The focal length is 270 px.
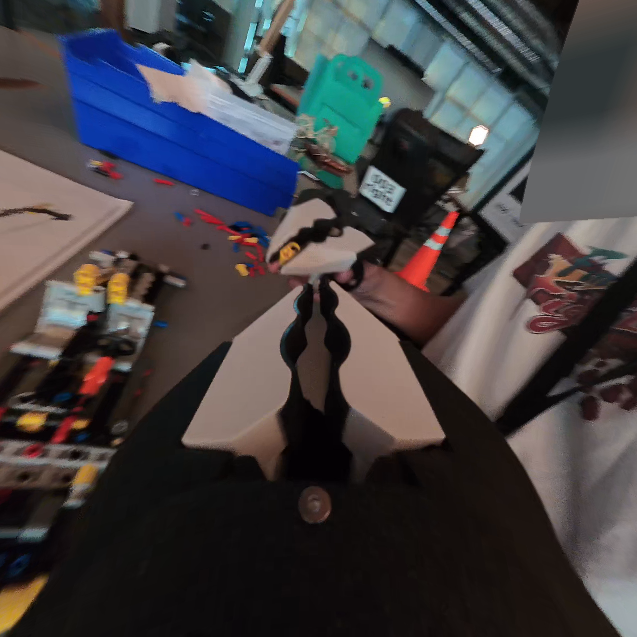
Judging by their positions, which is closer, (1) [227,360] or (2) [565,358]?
(1) [227,360]

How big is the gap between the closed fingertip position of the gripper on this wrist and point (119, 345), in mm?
129

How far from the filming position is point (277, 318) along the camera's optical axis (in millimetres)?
109

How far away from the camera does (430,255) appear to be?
210.3 cm

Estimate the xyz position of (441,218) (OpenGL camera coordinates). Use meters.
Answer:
(1.960, 1.590, -4.261)

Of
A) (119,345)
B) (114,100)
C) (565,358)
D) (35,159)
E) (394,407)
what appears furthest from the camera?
(114,100)

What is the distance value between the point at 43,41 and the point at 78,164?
440 mm

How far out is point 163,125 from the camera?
34.3 cm

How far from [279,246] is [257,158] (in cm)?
29.3

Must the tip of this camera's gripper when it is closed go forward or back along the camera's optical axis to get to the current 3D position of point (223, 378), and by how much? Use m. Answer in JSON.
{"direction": "back", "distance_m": 0.071}

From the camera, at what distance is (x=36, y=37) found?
49.0cm

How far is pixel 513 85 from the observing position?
4757 mm

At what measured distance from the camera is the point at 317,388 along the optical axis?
268 millimetres

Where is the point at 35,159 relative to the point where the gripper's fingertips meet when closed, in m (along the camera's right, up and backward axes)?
(-0.305, 0.156, -0.135)

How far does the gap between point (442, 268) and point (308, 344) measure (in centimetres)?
349.8

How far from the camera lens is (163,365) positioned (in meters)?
0.209

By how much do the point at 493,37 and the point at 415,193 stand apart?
6.278m

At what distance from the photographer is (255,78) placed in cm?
125.6

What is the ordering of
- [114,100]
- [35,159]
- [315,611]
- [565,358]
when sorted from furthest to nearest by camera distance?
1. [114,100]
2. [35,159]
3. [565,358]
4. [315,611]

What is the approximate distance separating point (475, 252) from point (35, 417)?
4.575 metres

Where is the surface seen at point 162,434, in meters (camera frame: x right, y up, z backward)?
(-0.038, -0.028, -0.066)

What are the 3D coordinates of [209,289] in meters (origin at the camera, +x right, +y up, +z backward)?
(-0.117, 0.031, -0.286)

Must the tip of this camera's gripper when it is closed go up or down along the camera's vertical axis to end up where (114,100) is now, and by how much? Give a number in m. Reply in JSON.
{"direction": "up", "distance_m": 0.244}

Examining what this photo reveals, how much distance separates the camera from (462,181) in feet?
13.063

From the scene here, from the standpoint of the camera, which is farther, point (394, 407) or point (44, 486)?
point (44, 486)

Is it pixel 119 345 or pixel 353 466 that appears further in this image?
pixel 353 466
